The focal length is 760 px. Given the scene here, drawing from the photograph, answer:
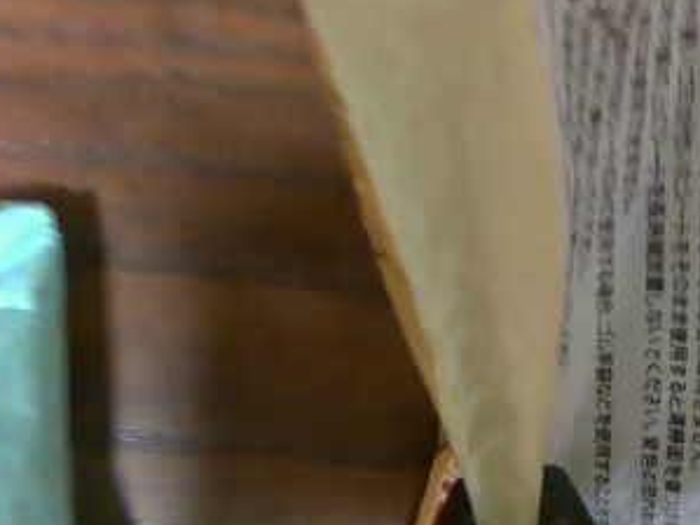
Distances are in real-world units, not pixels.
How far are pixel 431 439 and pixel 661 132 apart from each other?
0.190 ft

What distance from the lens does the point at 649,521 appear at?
4.32 inches

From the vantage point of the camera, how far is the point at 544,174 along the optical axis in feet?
0.36

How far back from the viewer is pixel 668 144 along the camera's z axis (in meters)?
0.11

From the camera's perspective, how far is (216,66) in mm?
113

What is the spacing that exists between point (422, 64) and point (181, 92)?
0.03 meters

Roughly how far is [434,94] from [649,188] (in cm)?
3.5

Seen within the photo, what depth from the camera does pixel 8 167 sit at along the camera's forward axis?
11.0 centimetres

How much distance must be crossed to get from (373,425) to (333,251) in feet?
0.09

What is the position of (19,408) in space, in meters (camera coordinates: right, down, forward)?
(-0.038, 0.017, 0.097)

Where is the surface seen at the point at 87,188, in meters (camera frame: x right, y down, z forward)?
(-0.035, -0.010, 0.111)

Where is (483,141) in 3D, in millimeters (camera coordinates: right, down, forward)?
(20, -18, 110)

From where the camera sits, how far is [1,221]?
10.2 centimetres

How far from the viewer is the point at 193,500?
0.368 ft

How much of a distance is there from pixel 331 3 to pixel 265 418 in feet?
0.20

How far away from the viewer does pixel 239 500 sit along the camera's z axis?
0.11 m

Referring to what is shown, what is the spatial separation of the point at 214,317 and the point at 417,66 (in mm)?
46

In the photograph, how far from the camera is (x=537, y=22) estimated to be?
11.0 cm
